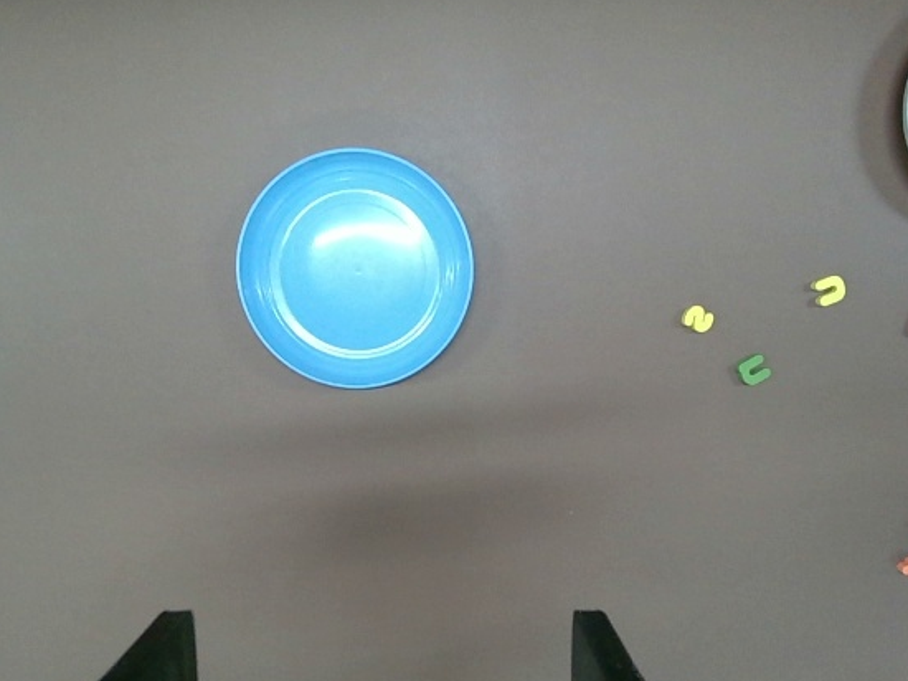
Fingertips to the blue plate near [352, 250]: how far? 42.6 cm.
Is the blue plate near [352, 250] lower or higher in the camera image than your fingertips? Higher.
